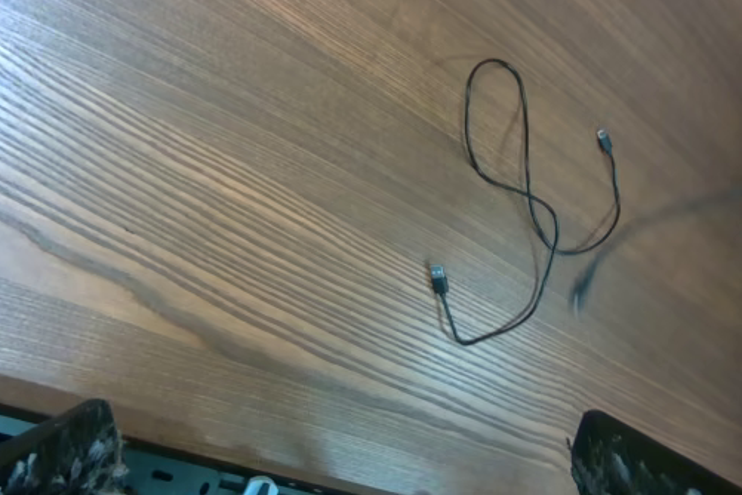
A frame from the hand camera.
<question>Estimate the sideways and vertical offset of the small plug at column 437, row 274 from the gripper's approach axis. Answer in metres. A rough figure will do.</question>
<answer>Right 0.08m, down 0.15m</answer>
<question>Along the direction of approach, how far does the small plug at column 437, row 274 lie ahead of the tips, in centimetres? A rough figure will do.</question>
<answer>Roughly 34cm</answer>
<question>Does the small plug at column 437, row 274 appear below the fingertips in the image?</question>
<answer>No</answer>
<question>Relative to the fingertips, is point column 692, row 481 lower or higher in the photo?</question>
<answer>Lower</answer>
